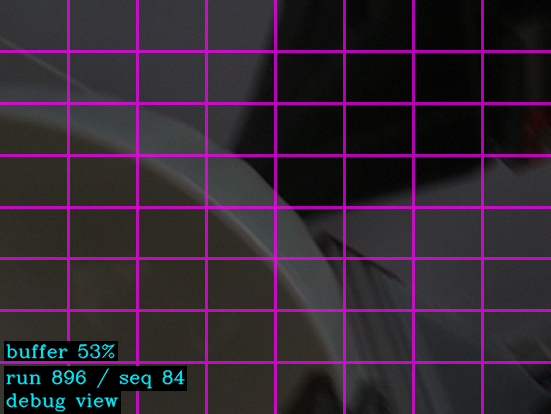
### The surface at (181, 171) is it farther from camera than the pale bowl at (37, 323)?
No

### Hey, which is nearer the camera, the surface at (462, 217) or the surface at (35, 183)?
surface at (35, 183)

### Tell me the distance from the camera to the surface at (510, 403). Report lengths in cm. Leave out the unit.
67.3

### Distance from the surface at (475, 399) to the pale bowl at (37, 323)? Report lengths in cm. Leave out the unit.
53.1

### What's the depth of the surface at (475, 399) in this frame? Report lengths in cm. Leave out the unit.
63.0

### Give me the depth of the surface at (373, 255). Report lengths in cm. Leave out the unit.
68.2

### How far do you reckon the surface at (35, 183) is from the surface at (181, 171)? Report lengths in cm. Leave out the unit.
4.3

